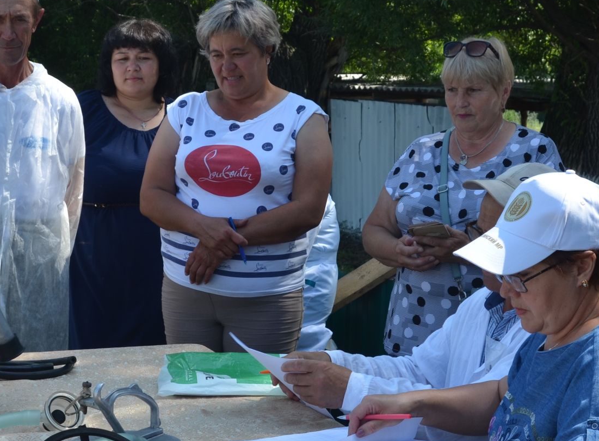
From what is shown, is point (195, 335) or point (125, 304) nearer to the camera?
point (195, 335)

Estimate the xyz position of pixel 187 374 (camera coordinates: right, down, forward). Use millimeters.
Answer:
(-301, 416, 2536)

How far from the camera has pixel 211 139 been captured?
11.2ft

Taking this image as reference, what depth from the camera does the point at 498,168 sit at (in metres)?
3.21

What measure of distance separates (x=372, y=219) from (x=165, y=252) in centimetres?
77

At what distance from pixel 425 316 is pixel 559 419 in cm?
149

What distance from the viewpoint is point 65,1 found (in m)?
12.6

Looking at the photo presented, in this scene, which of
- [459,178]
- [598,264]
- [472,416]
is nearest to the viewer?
[598,264]

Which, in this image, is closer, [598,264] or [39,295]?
[598,264]

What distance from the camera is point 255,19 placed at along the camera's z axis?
134 inches

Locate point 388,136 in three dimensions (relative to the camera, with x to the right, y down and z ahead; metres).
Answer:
(1.19, -1.13, 12.69)

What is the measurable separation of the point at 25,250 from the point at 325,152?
3.79 feet

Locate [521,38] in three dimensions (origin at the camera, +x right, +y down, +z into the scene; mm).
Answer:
(2210, -1811, 9483)

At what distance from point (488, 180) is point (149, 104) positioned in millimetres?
2135

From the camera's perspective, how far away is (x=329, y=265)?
4371mm

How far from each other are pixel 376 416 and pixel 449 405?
8.1 inches

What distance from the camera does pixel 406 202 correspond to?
3.33 m

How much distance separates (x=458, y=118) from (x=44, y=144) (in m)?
1.49

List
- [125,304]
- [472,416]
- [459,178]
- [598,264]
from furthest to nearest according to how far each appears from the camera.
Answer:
[125,304]
[459,178]
[472,416]
[598,264]

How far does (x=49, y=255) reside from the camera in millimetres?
3469

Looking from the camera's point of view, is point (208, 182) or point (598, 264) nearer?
point (598, 264)

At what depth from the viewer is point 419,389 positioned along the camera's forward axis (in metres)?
2.37

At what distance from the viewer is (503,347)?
7.53 feet
